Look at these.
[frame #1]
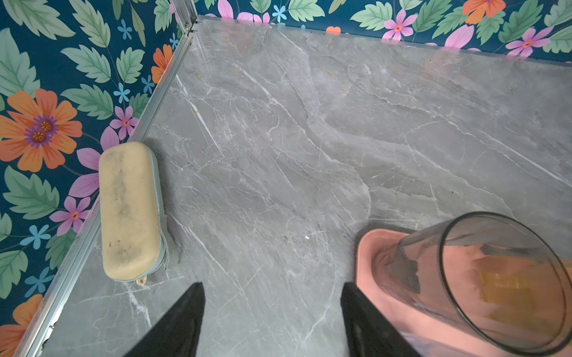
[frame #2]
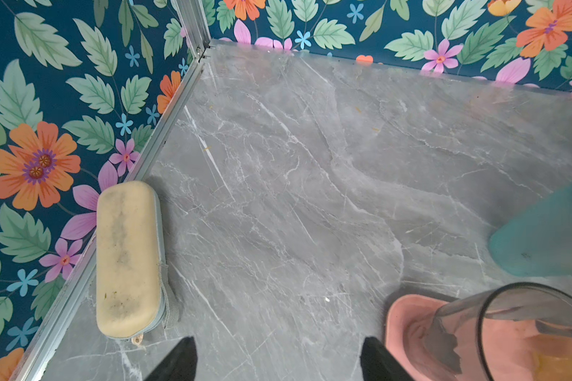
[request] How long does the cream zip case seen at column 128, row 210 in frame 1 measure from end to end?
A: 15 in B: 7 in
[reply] B: 7 in
